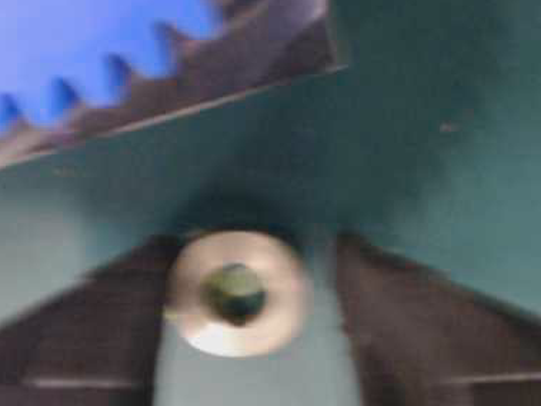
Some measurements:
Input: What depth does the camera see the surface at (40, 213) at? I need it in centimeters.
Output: About 17 centimeters
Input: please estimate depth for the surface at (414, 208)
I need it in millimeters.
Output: About 172 millimeters
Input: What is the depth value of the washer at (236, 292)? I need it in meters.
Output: About 0.18 meters
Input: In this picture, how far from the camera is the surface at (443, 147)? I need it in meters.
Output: About 0.17 meters
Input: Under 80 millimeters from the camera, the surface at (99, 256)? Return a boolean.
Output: False
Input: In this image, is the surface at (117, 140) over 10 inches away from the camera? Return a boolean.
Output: False
